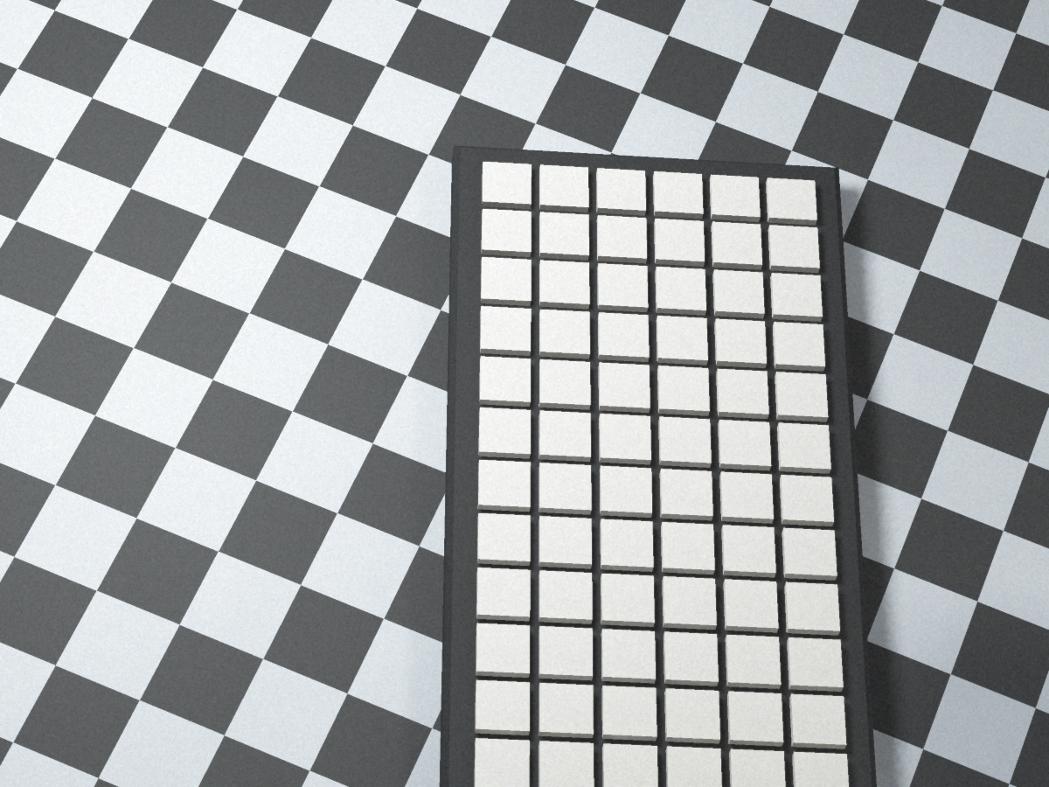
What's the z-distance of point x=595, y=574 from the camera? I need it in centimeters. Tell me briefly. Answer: That's 94.0 cm.
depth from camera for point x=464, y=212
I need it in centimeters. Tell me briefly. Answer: Maybe 100.5 cm.
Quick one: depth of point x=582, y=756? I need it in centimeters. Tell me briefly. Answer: 90.4 cm or so.
